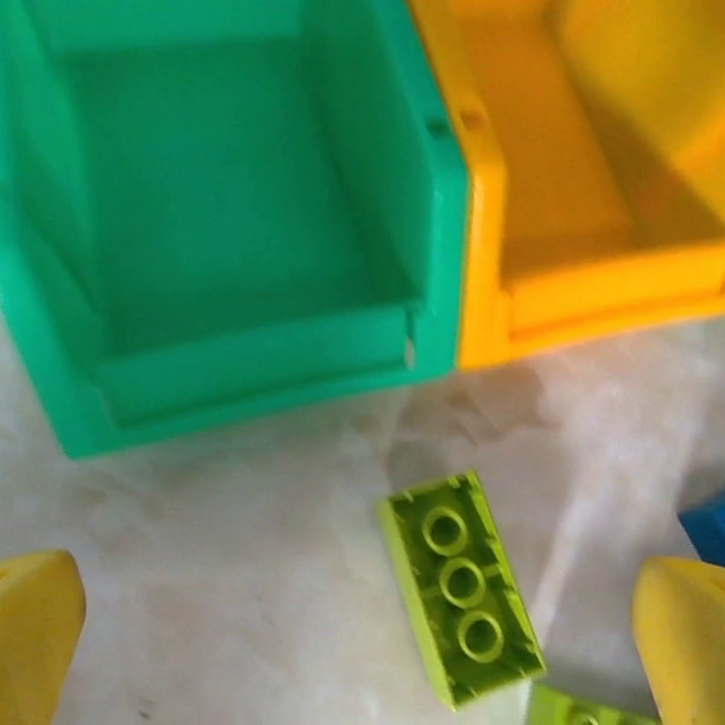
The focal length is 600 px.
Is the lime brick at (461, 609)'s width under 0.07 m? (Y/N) Y.
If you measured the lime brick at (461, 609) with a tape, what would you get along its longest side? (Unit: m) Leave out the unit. 0.063
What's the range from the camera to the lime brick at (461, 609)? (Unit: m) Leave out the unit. 0.182
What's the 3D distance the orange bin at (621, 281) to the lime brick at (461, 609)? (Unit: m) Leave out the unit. 0.118
